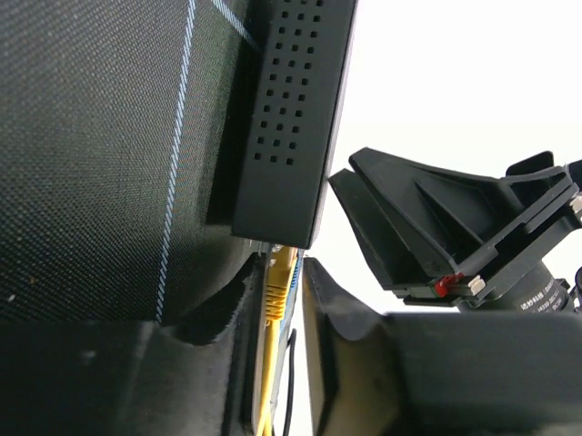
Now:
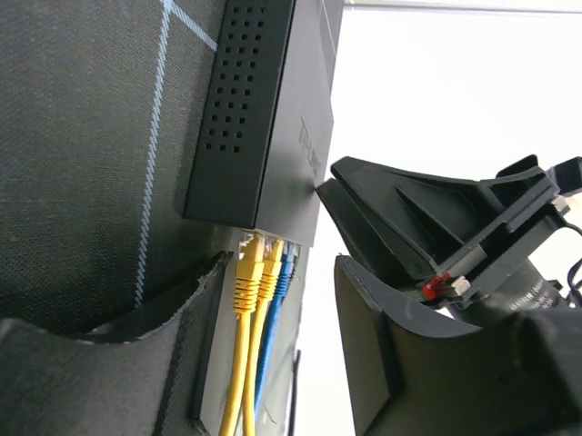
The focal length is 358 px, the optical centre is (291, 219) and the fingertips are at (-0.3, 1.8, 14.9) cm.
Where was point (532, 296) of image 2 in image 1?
[542, 296]
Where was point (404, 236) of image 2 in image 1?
[422, 233]
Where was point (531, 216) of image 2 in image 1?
[549, 217]
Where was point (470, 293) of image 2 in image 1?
[485, 293]
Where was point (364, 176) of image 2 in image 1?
[383, 169]
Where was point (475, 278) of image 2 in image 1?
[490, 277]
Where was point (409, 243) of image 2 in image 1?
[428, 240]
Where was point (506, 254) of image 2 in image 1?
[522, 254]
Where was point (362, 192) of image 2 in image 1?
[381, 185]
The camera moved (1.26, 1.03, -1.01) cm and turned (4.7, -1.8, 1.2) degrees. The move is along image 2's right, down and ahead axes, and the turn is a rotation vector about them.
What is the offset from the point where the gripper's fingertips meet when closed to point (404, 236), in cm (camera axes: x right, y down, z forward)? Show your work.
Same point in image 1: (422, 233)
Lens distortion: small
Without the rotation = (422, 233) rotated by (-4.7, 1.8, -1.2) degrees = (436, 260)
Parallax in x = 436 − 404 = 32 px
Pixels from centre = 436 − 291 = 145 px
Depth = (focal length × move right − pixels from centre × move ahead) ÷ parallax = (358 × 1.26 − 145 × (-1.01)) ÷ 32 = (451.08 − (-146.45)) ÷ 32 = 597.53 ÷ 32 = 18.7 cm
Right of the camera = (x − centre x) × depth ÷ focal length = (404 − 291) × 18.7 ÷ 358 = 5.9 cm
Down from the camera = (y − centre y) × depth ÷ focal length = (236 − 219) × 18.7 ÷ 358 = 0.9 cm
Offset = (right, down, depth) − fingertips = (5.9, 0.9, 18.7) − (-0.3, 1.8, 14.9) = (6.2, -0.9, 3.8) cm
Between the fingers? no
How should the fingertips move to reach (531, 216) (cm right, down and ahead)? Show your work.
Same point in image 1: (549, 217)
Lens distortion: small
Without the rotation = (549, 217) rotated by (-4.7, 1.8, -1.2) degrees = (567, 241)
Parallax in x = 567 − 531 = 36 px
Pixels from centre = 567 − 291 = 276 px
Depth = (focal length × move right − pixels from centre × move ahead) ÷ parallax = (358 × 1.26 − 276 × (-1.01)) ÷ 36 = (451.08 − (-278.76)) ÷ 36 = 729.84 ÷ 36 = 20.3 cm
Right of the camera ≈ 13.8 cm
Down from the camera ≈ -0.2 cm
Offset = (right, down, depth) − fingertips = (13.8, -0.2, 20.3) − (-0.3, 1.8, 14.9) = (14.1, -2.0, 5.4) cm
Between the fingers? no
